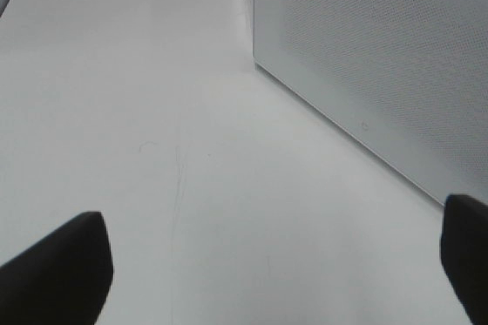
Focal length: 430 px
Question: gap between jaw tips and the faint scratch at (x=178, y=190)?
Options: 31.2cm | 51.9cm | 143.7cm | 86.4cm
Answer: 31.2cm

